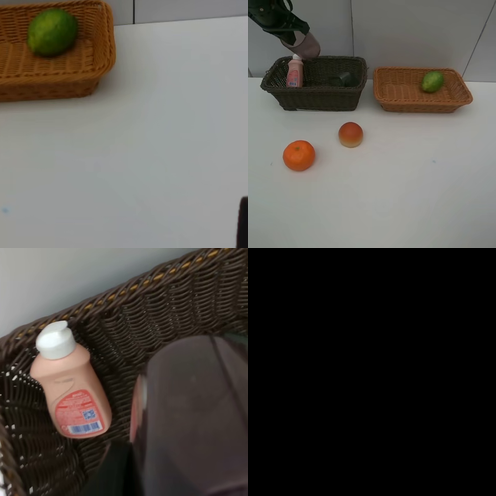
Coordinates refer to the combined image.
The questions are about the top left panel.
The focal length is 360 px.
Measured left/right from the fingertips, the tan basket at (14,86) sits 4.4 inches left.
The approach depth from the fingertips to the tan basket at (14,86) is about 15.4 inches.
